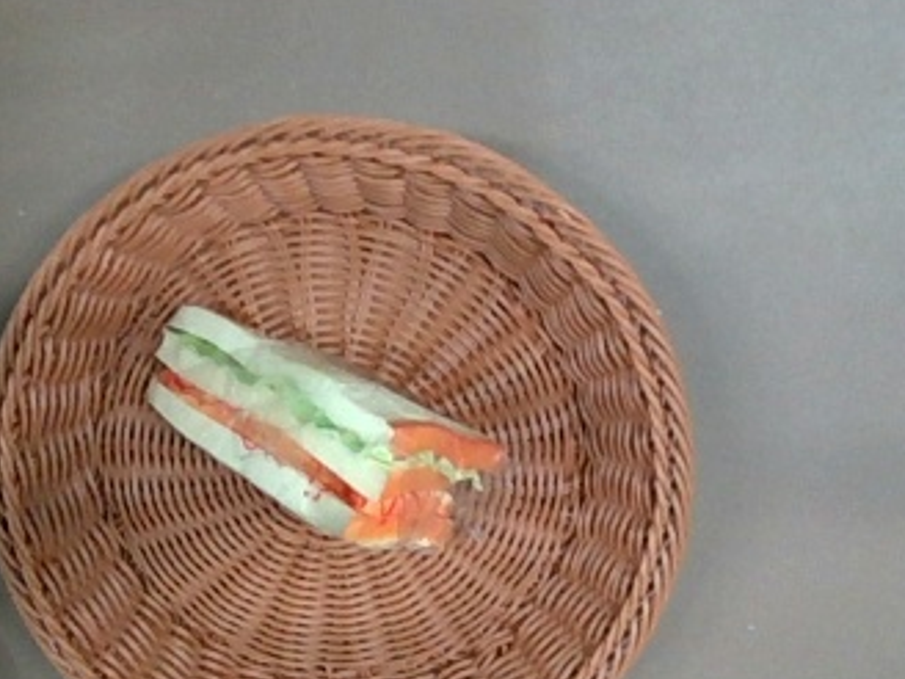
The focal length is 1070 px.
Q: Which is the shorter object by length in real life, the round reddish-brown basket at x=34, y=545 or the sandwich?
A. the sandwich
B. the round reddish-brown basket
A: A.
Q: With the round reddish-brown basket at x=34, y=545 as the fixed target, is the sandwich moved down or up in the image?
A. up
B. down
A: B.
Q: I need the round reddish-brown basket at x=34, y=545 at the sandwich. Do I move it left or right in the picture?
A. right
B. left
A: A.
